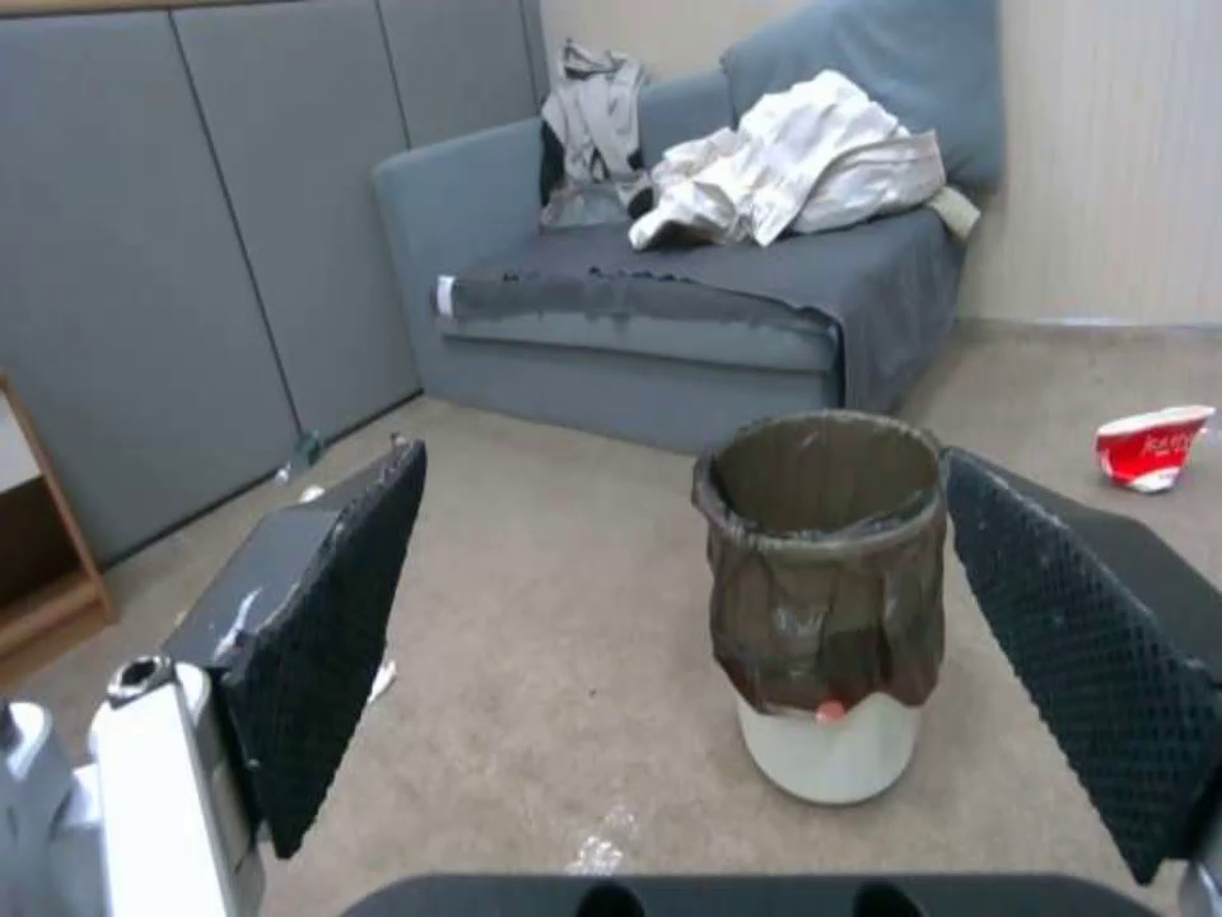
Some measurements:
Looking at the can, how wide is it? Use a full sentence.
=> To fit around the can, the fingers should spread 9 inches.
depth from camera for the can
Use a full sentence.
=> The camera sees the can at a depth of 22 inches.
